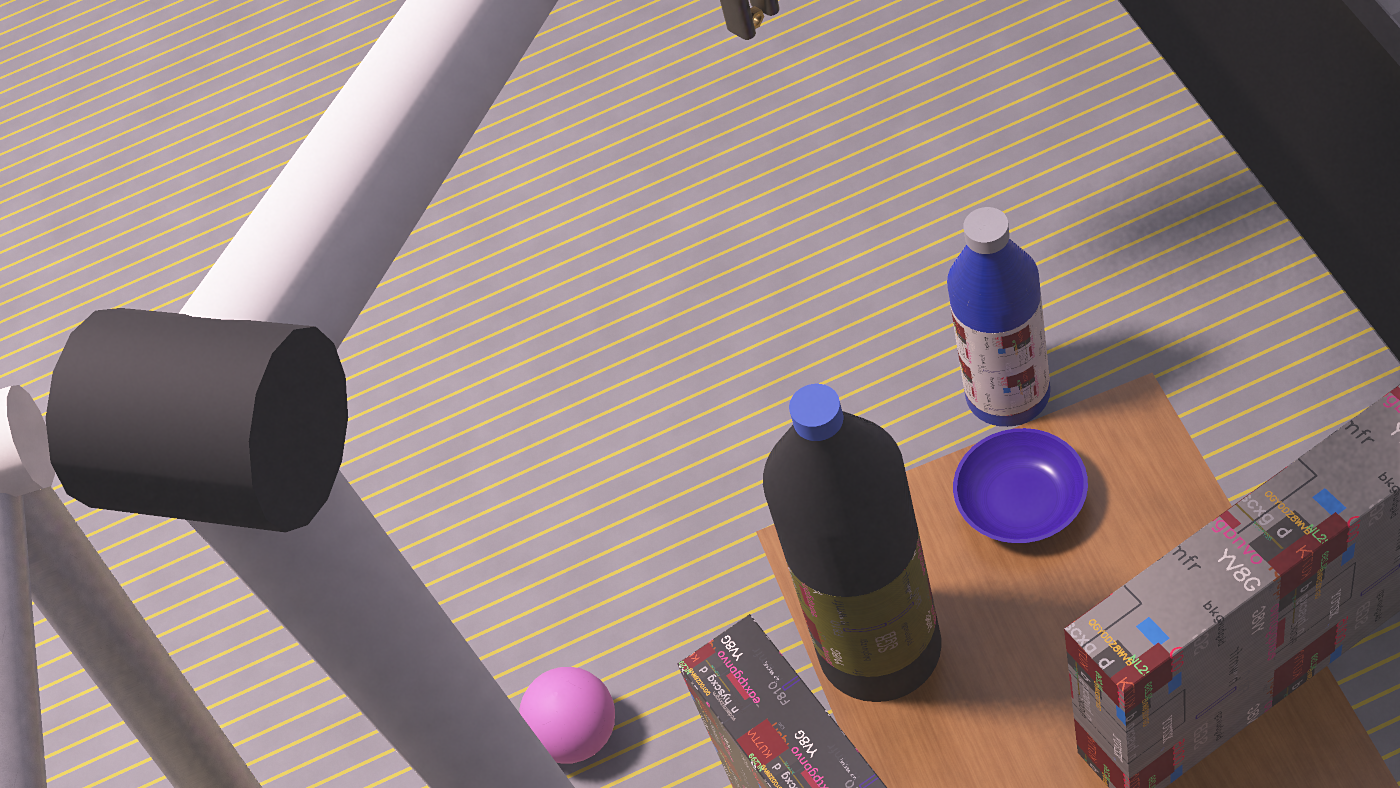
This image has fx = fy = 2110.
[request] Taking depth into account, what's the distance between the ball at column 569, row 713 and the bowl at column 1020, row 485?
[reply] Straight line: 37 centimetres.
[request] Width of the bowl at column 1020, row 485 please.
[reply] About 10 centimetres, judging by the image.
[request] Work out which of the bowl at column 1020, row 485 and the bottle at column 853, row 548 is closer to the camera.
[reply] Pretty sure it's the bottle.
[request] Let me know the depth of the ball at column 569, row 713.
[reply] Roughly 143 centimetres.
